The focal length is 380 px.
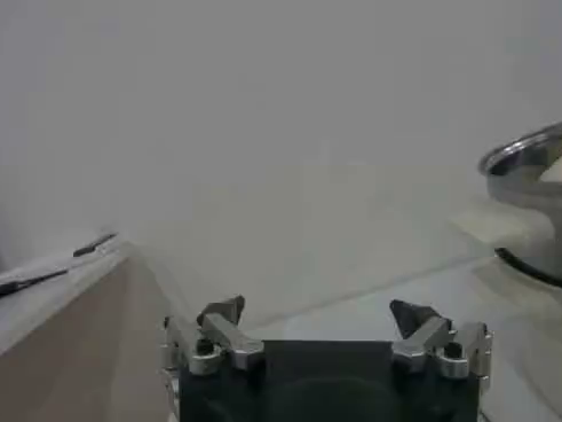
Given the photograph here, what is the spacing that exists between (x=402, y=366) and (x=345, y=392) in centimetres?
2.4

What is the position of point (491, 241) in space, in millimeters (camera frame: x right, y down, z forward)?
(142, 20, 247)

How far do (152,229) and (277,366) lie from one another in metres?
0.547

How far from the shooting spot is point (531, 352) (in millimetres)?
327

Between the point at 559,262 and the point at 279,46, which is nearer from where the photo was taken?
the point at 559,262

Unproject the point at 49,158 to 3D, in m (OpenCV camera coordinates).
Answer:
(-0.363, -0.082, 0.609)

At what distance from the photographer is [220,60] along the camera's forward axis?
571 mm

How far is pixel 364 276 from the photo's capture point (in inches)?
25.19

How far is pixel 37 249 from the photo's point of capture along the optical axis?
0.638 m

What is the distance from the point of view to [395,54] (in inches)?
22.12

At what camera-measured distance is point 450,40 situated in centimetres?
55.6

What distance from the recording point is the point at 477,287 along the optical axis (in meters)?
0.312

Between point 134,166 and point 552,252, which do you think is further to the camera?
point 134,166

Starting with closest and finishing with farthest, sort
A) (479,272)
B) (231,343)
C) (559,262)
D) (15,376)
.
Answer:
(231,343), (559,262), (479,272), (15,376)

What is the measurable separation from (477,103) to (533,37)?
0.126 metres

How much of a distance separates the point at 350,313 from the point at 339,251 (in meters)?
0.102

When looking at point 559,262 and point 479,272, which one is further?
point 479,272

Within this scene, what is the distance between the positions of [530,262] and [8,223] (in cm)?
72.3

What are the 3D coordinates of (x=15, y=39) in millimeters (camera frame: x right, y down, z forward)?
(-393, -254, 578)

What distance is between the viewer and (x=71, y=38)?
1.882ft

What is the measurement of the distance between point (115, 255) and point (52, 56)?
311mm

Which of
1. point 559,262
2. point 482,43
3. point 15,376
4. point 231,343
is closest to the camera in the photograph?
point 231,343

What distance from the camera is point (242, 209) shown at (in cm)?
61.9
